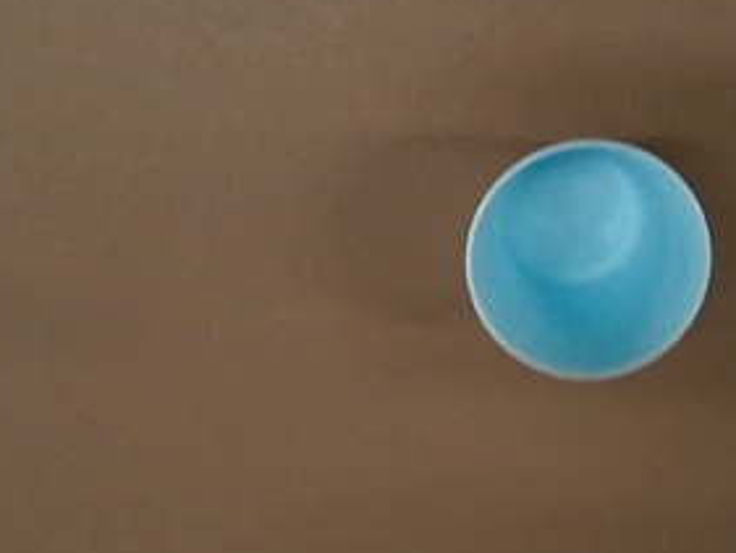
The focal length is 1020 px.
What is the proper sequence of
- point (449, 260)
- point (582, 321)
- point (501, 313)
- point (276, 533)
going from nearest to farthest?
point (501, 313) < point (582, 321) < point (449, 260) < point (276, 533)

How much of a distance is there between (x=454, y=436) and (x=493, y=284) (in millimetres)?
87

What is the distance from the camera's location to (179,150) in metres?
0.412

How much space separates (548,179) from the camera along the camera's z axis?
389 millimetres

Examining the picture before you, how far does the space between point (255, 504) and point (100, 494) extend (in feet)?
0.215

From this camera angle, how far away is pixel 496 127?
391 mm

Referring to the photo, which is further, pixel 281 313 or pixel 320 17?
pixel 281 313

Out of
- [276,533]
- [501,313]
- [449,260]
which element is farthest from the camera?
[276,533]

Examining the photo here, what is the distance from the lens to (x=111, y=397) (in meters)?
0.439

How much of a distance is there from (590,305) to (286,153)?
0.132 meters

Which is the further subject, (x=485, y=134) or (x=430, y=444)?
(x=430, y=444)

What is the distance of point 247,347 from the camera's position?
0.426 meters

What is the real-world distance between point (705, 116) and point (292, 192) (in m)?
0.164

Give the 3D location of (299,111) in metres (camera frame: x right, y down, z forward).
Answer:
(-0.025, -0.064, 0.401)

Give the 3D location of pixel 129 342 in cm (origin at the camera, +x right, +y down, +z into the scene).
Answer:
(-9.5, 2.7, 43.2)

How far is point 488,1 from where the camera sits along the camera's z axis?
1.250 feet

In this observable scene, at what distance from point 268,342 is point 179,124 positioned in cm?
9.3

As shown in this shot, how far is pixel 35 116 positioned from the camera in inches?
16.43

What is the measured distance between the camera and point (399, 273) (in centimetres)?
40.9

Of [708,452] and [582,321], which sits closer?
[582,321]

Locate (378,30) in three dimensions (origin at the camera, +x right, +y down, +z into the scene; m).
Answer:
(0.005, -0.093, 0.390)

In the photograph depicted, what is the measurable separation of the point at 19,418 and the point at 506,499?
0.206 metres

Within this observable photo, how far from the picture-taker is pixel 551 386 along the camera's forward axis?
1.347 ft
